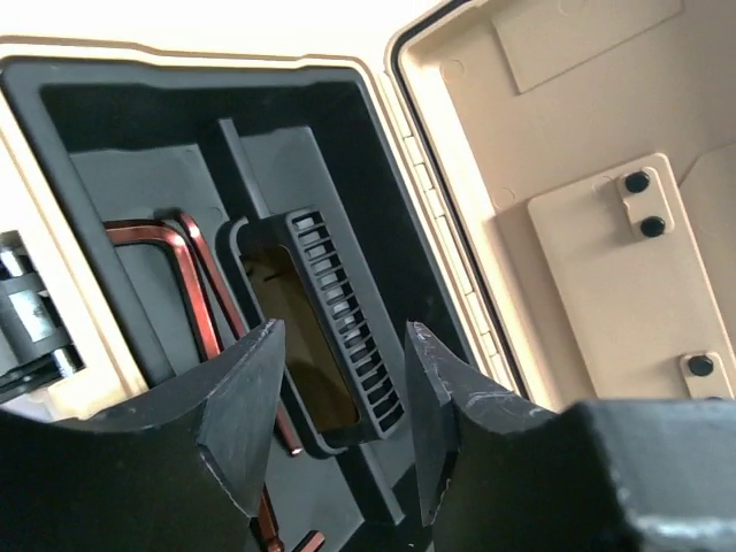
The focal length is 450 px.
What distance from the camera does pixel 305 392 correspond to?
248 millimetres

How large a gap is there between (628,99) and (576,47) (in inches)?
1.75

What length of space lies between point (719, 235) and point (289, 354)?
25.9cm

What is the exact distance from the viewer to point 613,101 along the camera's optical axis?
0.883 ft

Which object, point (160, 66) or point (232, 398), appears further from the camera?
point (160, 66)

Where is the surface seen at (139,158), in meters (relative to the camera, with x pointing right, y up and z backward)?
(-0.109, 0.061, -0.223)

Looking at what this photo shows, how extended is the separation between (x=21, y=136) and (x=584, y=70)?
29.1cm

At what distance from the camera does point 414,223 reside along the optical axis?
11.86 inches

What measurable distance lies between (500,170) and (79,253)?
0.27 m

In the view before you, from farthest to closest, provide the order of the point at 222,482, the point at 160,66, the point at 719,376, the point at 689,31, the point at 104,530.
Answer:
the point at 719,376, the point at 689,31, the point at 160,66, the point at 222,482, the point at 104,530

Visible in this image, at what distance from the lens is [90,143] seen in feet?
0.66

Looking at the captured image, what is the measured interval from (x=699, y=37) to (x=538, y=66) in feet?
0.27

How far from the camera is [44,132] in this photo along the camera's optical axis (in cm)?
15.2

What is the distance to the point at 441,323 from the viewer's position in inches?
12.29

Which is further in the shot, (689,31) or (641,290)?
(641,290)

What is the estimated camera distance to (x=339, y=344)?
0.23 m

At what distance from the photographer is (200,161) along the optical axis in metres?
0.25

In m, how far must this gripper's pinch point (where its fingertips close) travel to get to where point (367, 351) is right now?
0.09

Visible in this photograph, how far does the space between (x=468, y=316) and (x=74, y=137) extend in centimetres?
25.1

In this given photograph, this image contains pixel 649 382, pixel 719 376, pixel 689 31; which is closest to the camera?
pixel 689 31

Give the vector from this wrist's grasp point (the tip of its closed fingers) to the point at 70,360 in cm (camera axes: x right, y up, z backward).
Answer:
(-9.3, -1.0, -0.2)

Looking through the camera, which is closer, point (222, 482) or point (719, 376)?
point (222, 482)

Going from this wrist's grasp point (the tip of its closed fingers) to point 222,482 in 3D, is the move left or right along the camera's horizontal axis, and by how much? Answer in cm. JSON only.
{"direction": "left", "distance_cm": 2.1}

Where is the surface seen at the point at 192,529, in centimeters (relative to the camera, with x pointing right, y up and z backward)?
(-2.8, -4.3, -7.6)

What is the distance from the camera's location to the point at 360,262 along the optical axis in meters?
0.32

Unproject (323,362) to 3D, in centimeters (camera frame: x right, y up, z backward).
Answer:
(-1.8, -4.3, -23.4)

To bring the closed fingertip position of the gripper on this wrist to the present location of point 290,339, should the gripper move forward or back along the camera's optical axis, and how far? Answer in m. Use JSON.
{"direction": "forward", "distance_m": 0.093}
